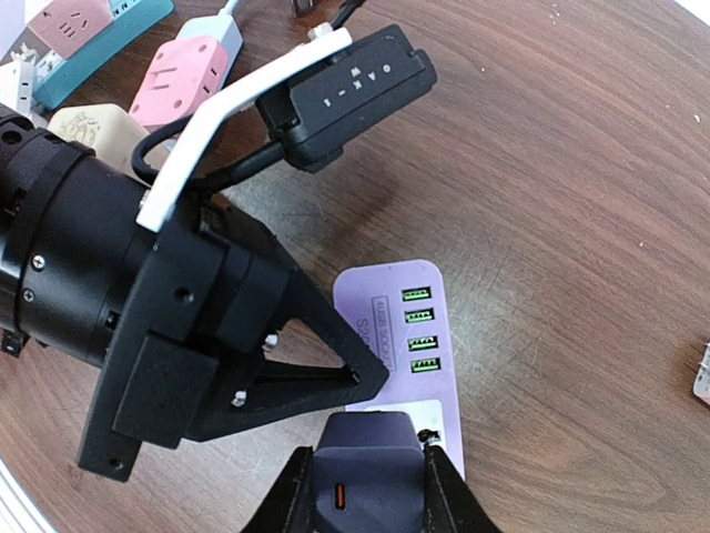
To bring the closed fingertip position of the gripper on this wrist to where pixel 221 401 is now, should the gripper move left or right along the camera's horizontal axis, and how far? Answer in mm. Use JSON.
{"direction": "left", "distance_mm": 42}

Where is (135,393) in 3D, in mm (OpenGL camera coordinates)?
(-46, -27, -65)

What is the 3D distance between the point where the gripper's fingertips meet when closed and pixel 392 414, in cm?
2.1

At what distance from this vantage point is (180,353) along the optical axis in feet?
0.226

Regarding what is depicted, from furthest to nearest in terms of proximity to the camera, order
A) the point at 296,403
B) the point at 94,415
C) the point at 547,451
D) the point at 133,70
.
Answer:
1. the point at 133,70
2. the point at 547,451
3. the point at 296,403
4. the point at 94,415

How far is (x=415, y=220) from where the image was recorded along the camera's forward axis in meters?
0.200

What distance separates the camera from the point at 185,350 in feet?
0.229

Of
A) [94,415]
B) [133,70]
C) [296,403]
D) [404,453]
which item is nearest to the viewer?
[94,415]

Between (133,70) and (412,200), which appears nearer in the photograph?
(412,200)

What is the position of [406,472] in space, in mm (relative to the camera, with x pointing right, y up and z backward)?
(11, -49, -79)

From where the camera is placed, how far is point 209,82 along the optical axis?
0.183m

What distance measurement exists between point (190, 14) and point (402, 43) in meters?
0.278

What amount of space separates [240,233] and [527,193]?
0.170m

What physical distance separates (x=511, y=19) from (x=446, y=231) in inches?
7.07

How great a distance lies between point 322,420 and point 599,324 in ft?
0.523

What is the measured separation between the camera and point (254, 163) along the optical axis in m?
0.098

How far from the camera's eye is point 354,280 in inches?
6.51

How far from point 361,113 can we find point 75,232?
7.8cm

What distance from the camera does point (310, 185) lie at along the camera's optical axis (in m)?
0.210

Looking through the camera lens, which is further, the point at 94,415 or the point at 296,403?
the point at 296,403

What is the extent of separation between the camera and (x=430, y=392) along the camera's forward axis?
0.499 ft

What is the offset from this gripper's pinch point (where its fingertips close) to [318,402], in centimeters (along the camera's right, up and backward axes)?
(-1.7, 0.5, -3.7)

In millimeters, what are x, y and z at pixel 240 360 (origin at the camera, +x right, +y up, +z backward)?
(-33, -26, -98)

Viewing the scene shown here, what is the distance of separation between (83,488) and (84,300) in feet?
0.757

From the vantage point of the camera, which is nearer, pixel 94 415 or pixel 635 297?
pixel 94 415

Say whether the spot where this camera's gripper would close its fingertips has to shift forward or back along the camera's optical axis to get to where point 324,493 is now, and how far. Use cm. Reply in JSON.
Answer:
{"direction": "back", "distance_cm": 2.3}

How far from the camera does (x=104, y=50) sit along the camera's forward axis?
0.248 m
